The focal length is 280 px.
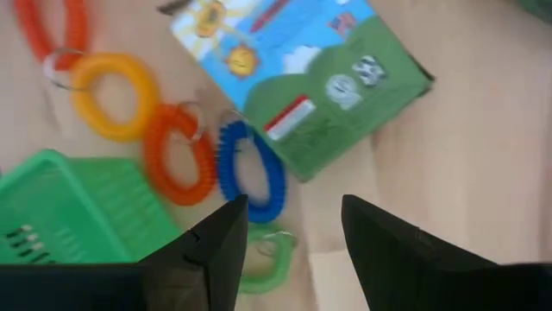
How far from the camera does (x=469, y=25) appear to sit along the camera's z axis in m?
0.138

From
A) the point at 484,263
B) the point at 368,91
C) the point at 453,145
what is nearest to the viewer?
the point at 484,263

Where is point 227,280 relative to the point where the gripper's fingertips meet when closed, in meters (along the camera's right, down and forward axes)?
(-0.023, 0.014, -0.036)

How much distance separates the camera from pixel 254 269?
18.4 centimetres

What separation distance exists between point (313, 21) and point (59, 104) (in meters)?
0.161

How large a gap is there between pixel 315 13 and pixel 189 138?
0.094m

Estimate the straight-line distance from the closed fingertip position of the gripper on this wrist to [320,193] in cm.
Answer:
6.0

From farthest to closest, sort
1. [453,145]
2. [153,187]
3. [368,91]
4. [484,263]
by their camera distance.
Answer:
[153,187] → [453,145] → [368,91] → [484,263]

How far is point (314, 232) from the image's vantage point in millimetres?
173

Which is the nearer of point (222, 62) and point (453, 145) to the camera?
point (222, 62)

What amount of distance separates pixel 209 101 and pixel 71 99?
0.087 metres

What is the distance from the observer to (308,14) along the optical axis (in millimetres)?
122

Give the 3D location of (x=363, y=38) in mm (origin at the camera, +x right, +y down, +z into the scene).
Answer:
(39, -52, 122)

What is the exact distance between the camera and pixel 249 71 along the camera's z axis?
5.14 inches

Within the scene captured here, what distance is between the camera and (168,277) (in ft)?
0.130

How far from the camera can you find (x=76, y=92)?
165 millimetres

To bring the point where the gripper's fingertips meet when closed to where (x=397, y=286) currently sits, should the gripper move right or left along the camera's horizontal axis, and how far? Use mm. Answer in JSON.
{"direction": "right", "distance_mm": 21}

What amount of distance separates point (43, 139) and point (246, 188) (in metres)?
0.136

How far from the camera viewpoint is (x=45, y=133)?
17.8 centimetres

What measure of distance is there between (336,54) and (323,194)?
0.080 m

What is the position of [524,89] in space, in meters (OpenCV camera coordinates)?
(0.128, -0.035, 0.141)

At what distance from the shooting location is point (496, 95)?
14.4 centimetres

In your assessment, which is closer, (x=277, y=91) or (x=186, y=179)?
(x=277, y=91)

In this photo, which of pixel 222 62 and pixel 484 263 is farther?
pixel 222 62

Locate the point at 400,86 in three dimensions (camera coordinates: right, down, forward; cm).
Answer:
(5.6, -3.1, 12.5)

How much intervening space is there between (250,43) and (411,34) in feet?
0.271

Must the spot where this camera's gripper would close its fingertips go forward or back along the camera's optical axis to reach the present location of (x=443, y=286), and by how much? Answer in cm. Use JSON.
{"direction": "back", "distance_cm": 5.4}
